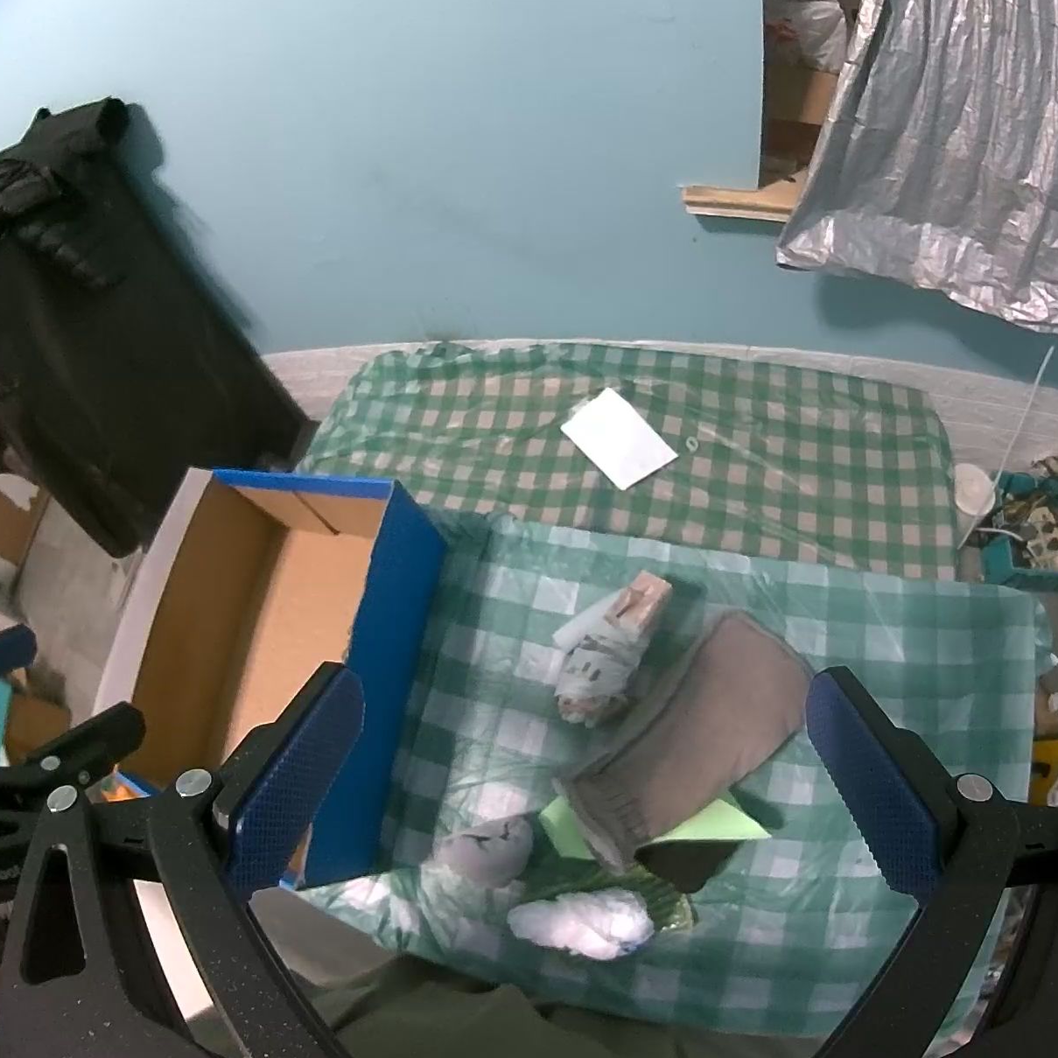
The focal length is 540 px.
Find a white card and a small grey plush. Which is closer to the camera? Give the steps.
White card: pixel (618, 439), depth ≈ 88.9 cm
Small grey plush: pixel (487, 851), depth ≈ 31.1 cm
Compare the depths: 31.1 < 88.9
Answer: small grey plush
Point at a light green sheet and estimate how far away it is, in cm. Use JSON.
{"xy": [718, 824], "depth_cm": 30.5}
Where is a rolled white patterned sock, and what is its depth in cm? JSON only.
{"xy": [601, 667], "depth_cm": 35.7}
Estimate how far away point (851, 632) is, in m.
0.39
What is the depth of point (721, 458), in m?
0.86
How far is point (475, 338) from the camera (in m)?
1.00
